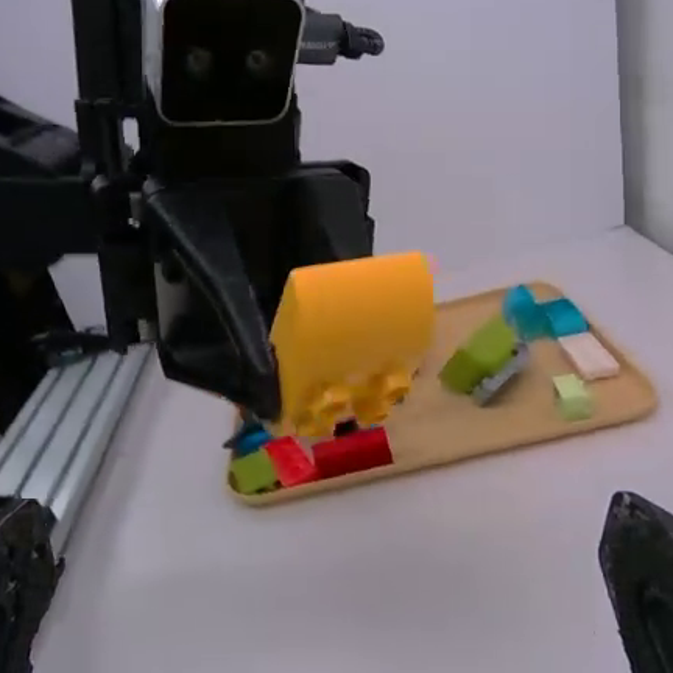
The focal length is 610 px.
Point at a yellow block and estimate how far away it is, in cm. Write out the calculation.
Location: (354, 318)
Endpoints: (276, 354), (431, 336)
Size in pixels = √((431 − 276)² + (354 − 336)²) = 156 px
Actual size ≈ 3.7 cm
Depth = focal length × actual size ÷ size in pixels = 610 × 3.7 ÷ 156 = 14.5 cm
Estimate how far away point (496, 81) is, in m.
0.757
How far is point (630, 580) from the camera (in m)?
0.085
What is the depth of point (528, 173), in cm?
80.6
